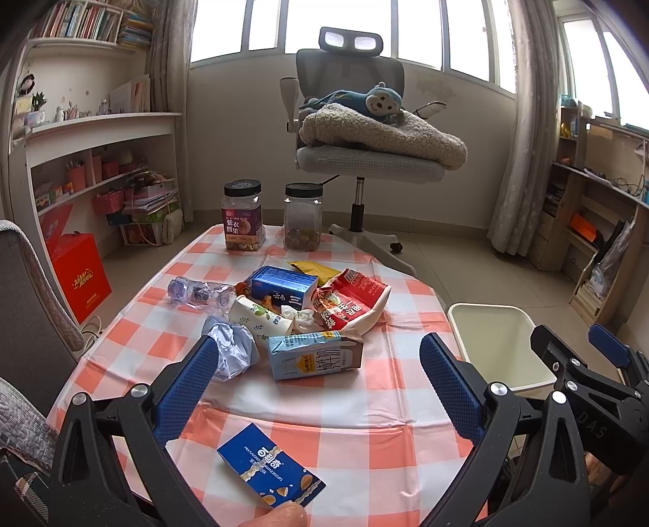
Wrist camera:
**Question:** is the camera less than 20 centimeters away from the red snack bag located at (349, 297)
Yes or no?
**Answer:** no

